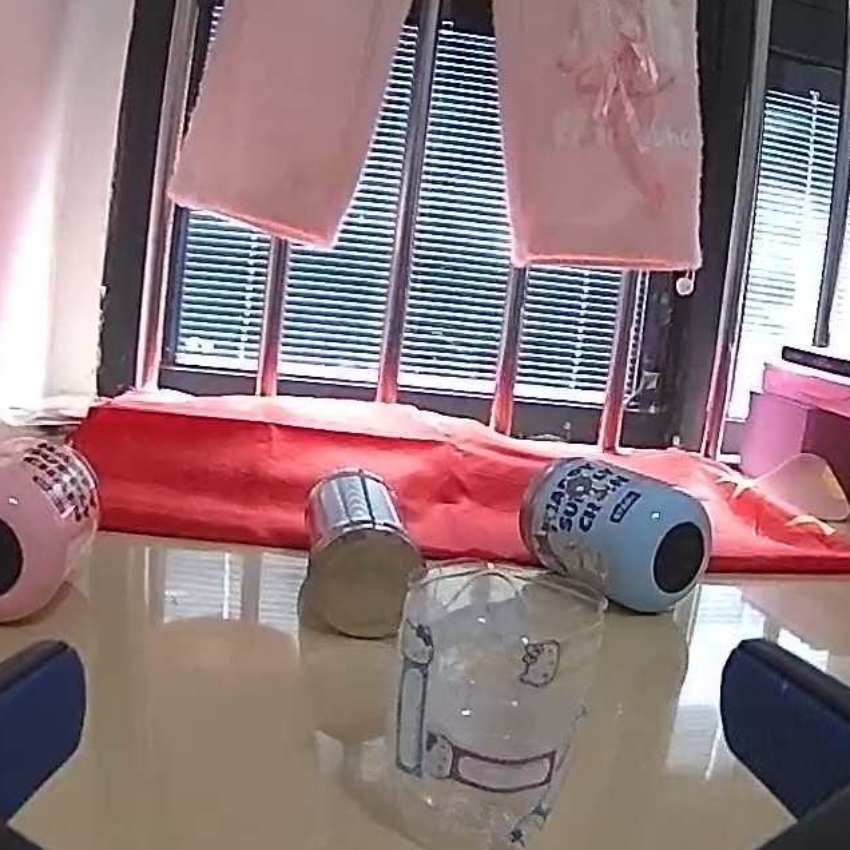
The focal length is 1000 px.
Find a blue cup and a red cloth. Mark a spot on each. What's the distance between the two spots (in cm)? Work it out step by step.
Blue cup: at (622, 532), depth: about 59.9 cm
Red cloth: at (183, 465), depth: about 78.6 cm
Difference across the image: about 31.0 cm
Depth difference = 78.6 - 59.9 = 18.7 cm
Distance = sqrt(difference across the image^2 + depth difference^2) = sqrt(31.0^2 + 18.7^2) = 36.2 cm
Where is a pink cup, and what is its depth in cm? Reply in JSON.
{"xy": [12, 520], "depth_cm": 46.4}
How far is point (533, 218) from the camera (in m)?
1.010
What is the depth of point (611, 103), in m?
0.972
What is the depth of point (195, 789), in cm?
36.1
